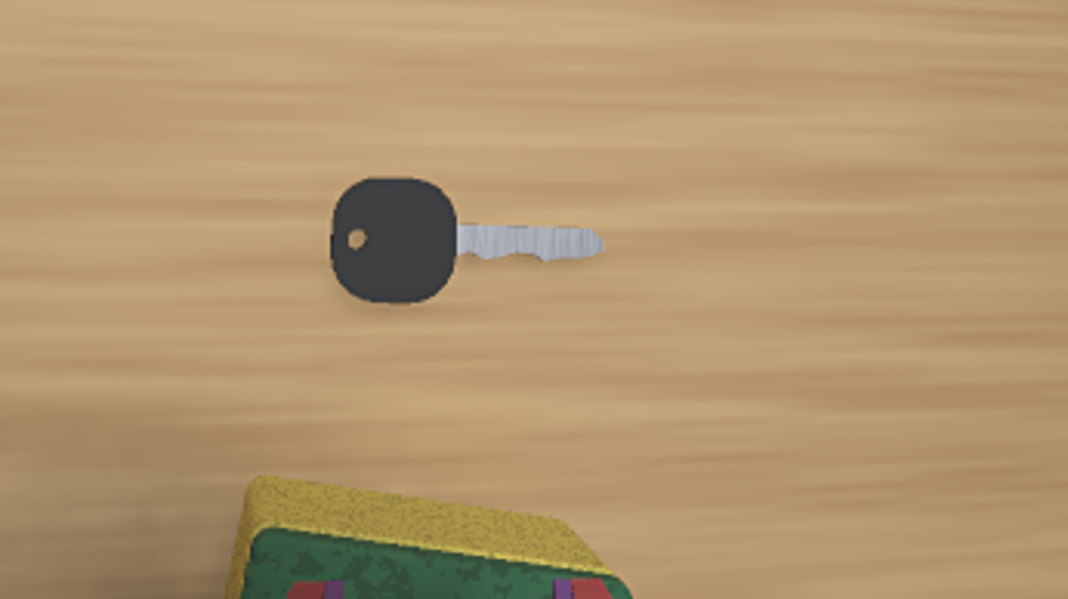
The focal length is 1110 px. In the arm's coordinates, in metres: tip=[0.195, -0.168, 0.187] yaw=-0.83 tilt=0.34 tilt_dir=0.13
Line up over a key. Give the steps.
Key: pixel (427, 239)
Where the gripper would land: (350, 411)
Error right in the picture ≈ 0.016 m
Error up in the picture ≈ 0.035 m
Picture right, in the arm's axes = (cos(yaw), sin(yaw)) = (cos(-0.83), sin(-0.83)) = (0.675, -0.738)
Picture up, in the arm's axes = (-sin(yaw), cos(yaw)) = (0.738, 0.675)
Move = error right * picture right + error up * picture up = 0.016 * (0.675, -0.738) + 0.035 * (0.738, 0.675) = (0.037, 0.012) m
New position = tip + move = (0.195, -0.168) + (0.037, 0.012) = (0.232, -0.156) m
Distance to move = sqrt(0.037^2 + 0.012^2) = 0.039 m
Lined up already (within 0.02 m)? 0.039 >= 0.02, so no
